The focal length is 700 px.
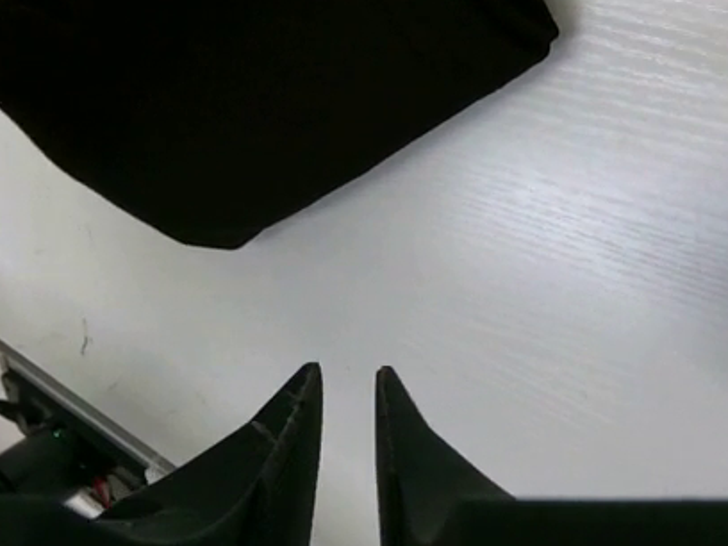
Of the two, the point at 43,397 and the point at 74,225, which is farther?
the point at 43,397

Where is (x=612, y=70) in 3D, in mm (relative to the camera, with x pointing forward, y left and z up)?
(194, -69, 56)

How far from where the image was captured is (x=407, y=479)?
86 mm

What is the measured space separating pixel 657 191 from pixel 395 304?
11.7 centimetres

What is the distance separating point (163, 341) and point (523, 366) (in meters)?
0.243

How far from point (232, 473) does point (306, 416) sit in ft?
0.131

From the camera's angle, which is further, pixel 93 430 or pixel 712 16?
pixel 93 430

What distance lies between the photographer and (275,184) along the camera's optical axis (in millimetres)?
284

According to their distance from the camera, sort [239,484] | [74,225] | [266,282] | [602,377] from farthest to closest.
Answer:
[74,225] > [266,282] > [602,377] > [239,484]

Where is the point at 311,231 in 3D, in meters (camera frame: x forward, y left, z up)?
(0.298, 0.022, 0.018)

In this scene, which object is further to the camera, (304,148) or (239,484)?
(304,148)

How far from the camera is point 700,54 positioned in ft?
0.585

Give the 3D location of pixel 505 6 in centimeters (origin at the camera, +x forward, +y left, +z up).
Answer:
(19.5, -4.0, 7.4)

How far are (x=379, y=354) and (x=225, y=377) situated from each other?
12.5 centimetres

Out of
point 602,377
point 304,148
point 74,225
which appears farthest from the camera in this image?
point 74,225

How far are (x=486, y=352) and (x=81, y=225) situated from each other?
27.7cm

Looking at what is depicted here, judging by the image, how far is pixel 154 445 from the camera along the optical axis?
1.622 feet

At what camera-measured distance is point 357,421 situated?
0.332 metres

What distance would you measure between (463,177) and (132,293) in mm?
253

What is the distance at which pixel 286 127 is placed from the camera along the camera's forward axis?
0.265 meters

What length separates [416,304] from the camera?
0.277 m

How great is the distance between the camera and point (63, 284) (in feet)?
1.566

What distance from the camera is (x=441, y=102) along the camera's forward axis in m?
0.222
